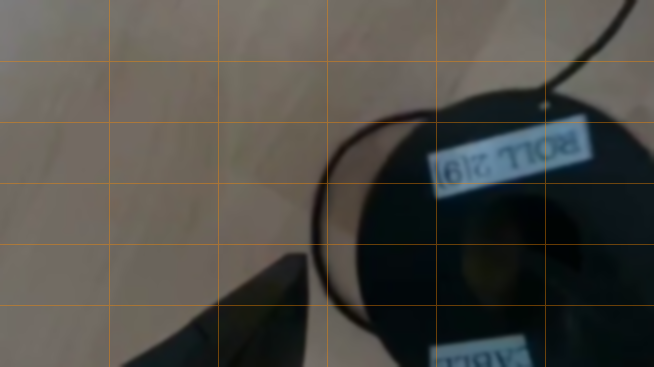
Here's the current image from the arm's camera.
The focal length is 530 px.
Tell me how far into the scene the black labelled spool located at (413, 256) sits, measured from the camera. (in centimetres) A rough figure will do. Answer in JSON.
{"estimate_cm": 11}
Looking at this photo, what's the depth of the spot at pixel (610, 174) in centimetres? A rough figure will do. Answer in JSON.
{"estimate_cm": 10}
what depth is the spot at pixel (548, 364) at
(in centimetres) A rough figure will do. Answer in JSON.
{"estimate_cm": 9}
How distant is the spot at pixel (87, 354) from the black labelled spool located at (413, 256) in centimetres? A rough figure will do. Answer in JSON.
{"estimate_cm": 10}
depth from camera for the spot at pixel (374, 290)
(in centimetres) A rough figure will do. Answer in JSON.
{"estimate_cm": 11}
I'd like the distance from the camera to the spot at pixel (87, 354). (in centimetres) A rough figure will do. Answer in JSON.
{"estimate_cm": 15}
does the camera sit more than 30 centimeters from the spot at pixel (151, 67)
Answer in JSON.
{"estimate": false}
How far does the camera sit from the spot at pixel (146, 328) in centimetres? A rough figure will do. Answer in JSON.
{"estimate_cm": 15}
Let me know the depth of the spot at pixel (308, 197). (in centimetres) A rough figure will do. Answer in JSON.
{"estimate_cm": 14}
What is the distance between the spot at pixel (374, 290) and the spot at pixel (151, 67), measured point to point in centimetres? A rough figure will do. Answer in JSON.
{"estimate_cm": 9}
